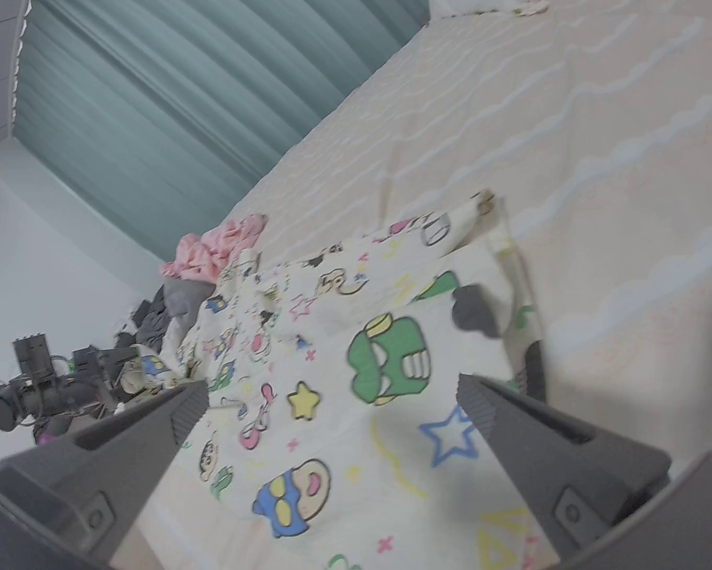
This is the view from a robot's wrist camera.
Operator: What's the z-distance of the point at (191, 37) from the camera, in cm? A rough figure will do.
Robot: 95
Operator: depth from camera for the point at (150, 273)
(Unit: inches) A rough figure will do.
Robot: 89
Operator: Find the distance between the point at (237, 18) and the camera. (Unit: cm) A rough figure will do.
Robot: 90
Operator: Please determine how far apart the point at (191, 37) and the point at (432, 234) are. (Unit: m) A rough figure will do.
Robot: 1.79
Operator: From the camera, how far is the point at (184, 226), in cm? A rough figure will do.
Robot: 203
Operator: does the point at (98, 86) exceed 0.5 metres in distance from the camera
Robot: yes
